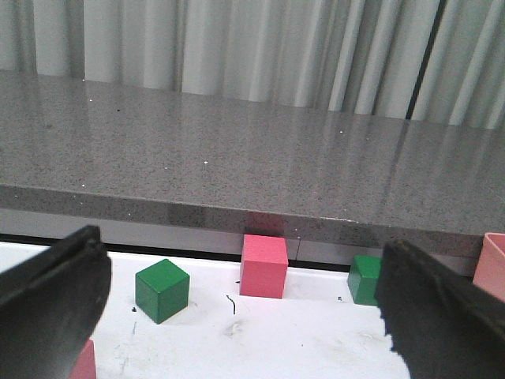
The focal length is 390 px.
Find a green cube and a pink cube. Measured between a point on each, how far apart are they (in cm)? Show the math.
Green cube: at (162, 284), depth ≈ 46.1 cm
Pink cube: at (263, 268), depth ≈ 50.9 cm
Offset across the image ≈ 12.2 cm
Depth offset = 50.9 − 46.1 = 4.8 cm
Total distance = √(offset across the image² + depth offset²) = √(12.2² + 4.8²) = 13.1 cm
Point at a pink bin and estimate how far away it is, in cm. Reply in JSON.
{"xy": [490, 272], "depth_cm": 54.0}
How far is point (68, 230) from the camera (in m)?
0.57
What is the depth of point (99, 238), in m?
0.09
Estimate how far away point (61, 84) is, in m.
1.03
